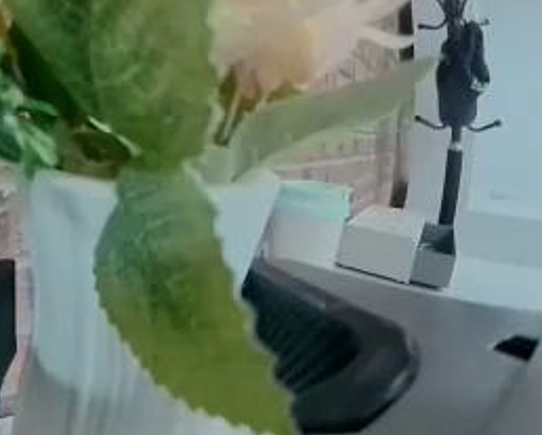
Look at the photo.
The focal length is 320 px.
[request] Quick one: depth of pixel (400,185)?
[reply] Its depth is about 164.4 centimeters.
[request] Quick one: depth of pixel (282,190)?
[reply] Its depth is about 37.3 centimeters.
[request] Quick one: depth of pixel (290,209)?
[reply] Its depth is about 36.5 centimeters.
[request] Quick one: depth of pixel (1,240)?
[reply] Its depth is about 16.2 centimeters.
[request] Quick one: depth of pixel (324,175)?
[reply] Its depth is about 64.5 centimeters.
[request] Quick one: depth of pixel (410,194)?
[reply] Its depth is about 139.9 centimeters.
